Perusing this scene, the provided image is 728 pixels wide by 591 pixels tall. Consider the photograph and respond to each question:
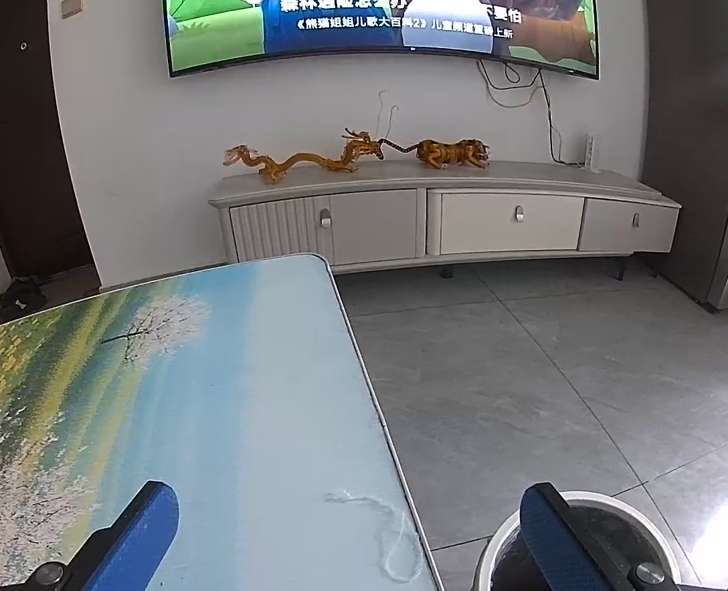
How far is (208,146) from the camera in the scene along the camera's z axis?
1.265 meters

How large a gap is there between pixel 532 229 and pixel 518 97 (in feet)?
1.884

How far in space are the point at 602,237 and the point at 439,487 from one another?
127.3cm

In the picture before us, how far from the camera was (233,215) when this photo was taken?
1.144 metres

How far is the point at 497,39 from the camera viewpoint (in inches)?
49.27

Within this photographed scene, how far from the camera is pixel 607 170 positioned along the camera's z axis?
1662 mm

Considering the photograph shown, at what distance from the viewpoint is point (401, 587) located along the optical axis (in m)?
0.155

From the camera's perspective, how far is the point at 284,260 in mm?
482

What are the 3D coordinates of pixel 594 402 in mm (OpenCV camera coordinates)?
(591, 247, 904)

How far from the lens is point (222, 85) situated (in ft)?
3.873

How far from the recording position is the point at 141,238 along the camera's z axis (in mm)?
1360

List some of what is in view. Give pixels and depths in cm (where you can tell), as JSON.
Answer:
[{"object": "grey fridge", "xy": [711, 117]}, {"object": "TV cabinet", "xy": [443, 217], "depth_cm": 129.7}, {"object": "landscape-printed table", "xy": [256, 439], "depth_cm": 23.9}, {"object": "thin white string", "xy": [397, 539]}]

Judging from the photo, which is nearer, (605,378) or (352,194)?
(605,378)

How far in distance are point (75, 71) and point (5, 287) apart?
1439mm

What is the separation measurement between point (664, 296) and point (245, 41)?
182.8cm

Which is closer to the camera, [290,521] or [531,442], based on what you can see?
[290,521]

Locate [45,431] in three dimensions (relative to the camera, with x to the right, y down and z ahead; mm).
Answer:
(-255, 96, 242)

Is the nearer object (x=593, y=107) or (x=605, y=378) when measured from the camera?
(x=605, y=378)
